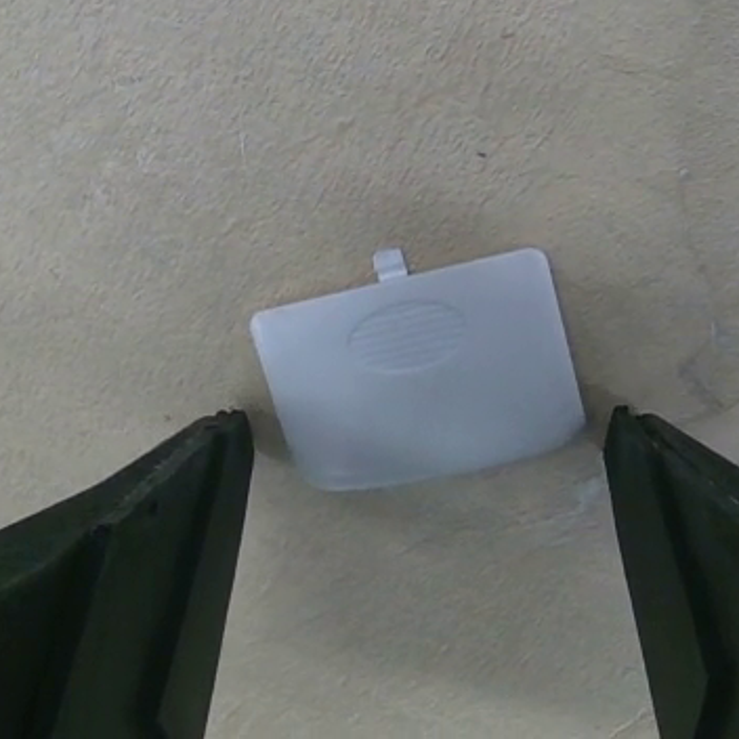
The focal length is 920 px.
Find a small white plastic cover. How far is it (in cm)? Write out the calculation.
Position in the image: (414, 362)
Edges: (273, 397), (563, 328)
Apparent size = √((563 - 273)² + (397 - 328)²) = 298 px
Real size ≈ 4.9 cm
Distance = focal length · real size / apparent size = 920 · 4.9 / 298 = 15.1 cm
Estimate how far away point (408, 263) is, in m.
0.146
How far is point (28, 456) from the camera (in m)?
0.162
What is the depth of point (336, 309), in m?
0.145
